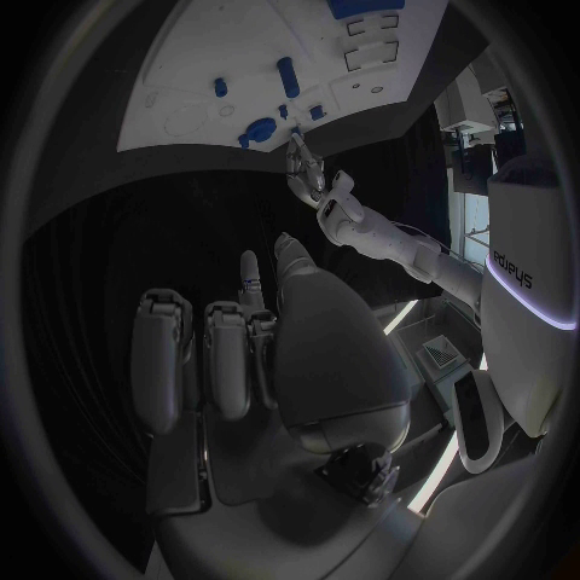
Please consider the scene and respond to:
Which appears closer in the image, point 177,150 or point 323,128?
point 177,150

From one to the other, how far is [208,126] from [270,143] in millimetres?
210

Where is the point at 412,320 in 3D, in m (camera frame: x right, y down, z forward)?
(2.329, 0.476, 2.446)

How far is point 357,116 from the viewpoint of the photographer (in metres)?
0.301

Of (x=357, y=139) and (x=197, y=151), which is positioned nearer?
(x=197, y=151)

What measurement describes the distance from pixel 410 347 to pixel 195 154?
3071 mm

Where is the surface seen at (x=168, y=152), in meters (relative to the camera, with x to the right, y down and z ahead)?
(-0.212, -0.195, 0.204)

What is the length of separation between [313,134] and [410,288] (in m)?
1.433

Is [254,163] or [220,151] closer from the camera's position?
[220,151]

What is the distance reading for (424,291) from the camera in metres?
1.260

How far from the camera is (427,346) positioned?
6.805 feet

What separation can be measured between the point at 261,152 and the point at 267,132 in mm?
164

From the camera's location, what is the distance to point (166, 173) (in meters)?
0.264

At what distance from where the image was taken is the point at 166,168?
9.70 inches

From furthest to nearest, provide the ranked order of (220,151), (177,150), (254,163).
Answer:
1. (254,163)
2. (220,151)
3. (177,150)

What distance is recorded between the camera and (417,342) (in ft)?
7.139

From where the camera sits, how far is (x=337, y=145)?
0.526m

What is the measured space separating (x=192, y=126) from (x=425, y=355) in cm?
320.6

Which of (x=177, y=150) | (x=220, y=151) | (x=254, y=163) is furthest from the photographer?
(x=254, y=163)

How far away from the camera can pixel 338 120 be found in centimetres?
31.6

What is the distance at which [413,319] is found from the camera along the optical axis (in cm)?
244.1

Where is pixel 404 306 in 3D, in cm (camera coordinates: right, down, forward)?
(152.7, 18.3, 177.9)

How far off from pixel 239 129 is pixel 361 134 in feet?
1.464
